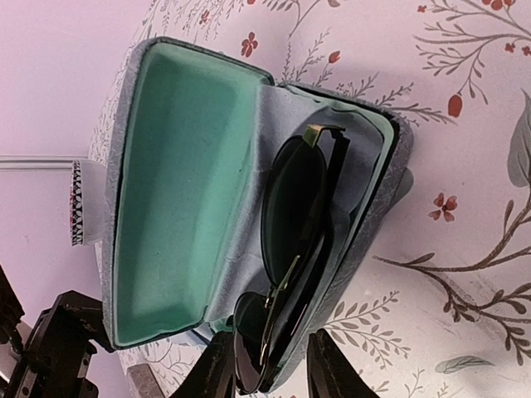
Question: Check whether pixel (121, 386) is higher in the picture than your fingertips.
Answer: no

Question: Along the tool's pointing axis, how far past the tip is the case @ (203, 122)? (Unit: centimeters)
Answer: approximately 5.2 cm

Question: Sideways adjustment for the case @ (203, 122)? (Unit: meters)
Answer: left: 0.027 m

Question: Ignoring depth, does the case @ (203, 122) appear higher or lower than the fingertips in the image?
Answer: higher

